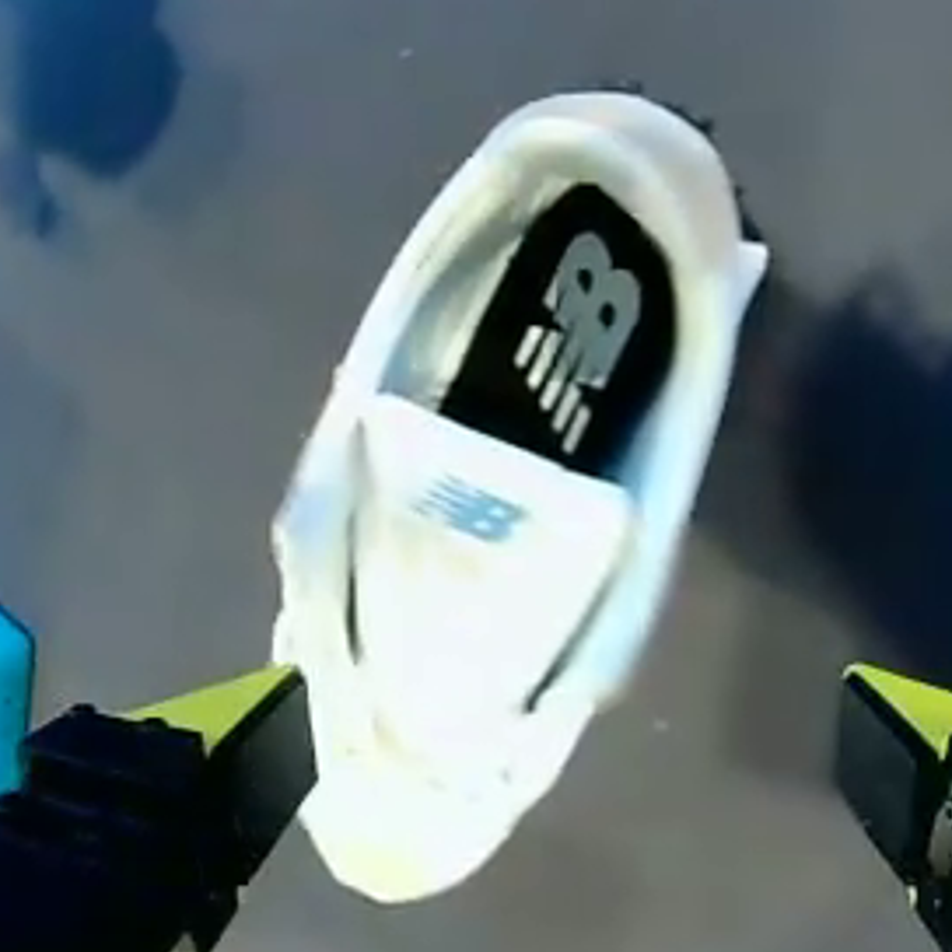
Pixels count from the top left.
(1) Jaw opening for the shoe seen at column 512, row 488? Give it in inches.
Solution: About 3.6 in across.
